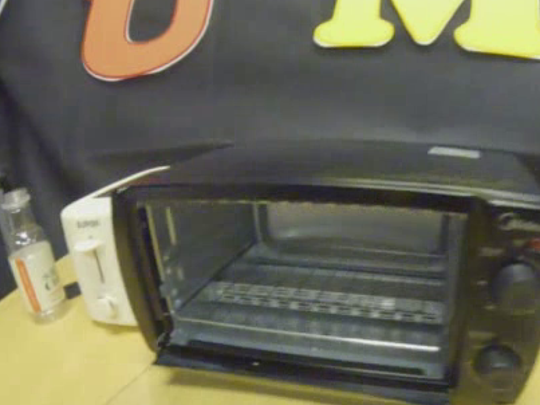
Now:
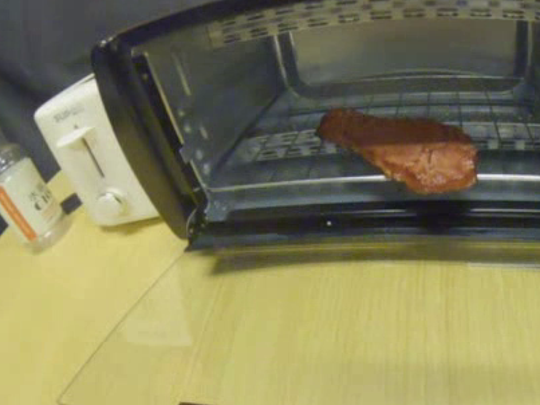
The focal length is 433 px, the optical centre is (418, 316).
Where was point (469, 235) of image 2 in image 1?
[354, 388]
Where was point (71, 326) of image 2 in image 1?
[58, 393]
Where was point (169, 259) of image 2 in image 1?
[140, 365]
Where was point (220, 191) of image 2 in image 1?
[185, 320]
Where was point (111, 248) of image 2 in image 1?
[98, 341]
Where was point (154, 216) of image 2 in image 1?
[135, 326]
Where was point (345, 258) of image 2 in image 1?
[264, 392]
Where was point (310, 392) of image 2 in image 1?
out of view
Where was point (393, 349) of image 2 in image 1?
out of view
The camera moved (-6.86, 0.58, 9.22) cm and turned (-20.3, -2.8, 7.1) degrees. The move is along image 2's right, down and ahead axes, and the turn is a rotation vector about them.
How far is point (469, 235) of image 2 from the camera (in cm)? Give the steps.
Match in image 1: (354, 388)
Lens distortion: too large to triangulate
Estimated depth: about 25.8 cm
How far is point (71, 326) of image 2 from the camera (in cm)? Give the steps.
Match in image 1: (58, 393)
Lens distortion: too large to triangulate
Estimated depth: about 26.0 cm
